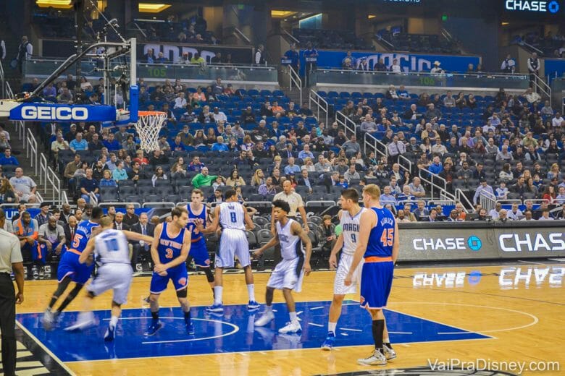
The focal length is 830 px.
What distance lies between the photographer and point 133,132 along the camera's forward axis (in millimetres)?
25250

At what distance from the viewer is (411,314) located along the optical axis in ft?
43.7

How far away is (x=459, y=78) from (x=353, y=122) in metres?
7.33

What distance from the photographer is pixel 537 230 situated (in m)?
22.8

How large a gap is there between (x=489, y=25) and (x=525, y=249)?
21310 mm

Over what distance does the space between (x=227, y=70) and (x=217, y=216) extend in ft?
58.4

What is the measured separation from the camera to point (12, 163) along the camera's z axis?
73.4ft

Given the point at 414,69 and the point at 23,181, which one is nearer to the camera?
the point at 23,181

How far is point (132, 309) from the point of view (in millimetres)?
13609

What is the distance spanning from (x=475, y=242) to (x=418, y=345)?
11859 mm

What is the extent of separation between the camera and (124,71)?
1684cm

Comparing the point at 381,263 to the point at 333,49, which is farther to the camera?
the point at 333,49

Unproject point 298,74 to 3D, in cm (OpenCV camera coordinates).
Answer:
(65, -475, 3447)

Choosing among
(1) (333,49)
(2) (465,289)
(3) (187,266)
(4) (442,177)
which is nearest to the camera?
(2) (465,289)

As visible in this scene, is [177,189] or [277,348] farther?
[177,189]

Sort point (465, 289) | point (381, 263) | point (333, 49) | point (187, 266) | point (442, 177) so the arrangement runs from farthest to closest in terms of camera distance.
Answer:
point (333, 49), point (442, 177), point (187, 266), point (465, 289), point (381, 263)

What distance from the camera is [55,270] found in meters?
18.7

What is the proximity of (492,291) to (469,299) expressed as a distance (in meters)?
1.39

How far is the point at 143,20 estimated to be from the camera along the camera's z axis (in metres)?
36.2

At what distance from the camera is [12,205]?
63.7 ft

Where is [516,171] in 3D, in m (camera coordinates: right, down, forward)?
(7.81, -0.54, 27.62)

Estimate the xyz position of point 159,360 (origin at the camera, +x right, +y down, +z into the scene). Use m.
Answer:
(-1.44, 2.03, 9.75)

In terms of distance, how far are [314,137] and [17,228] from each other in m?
11.7
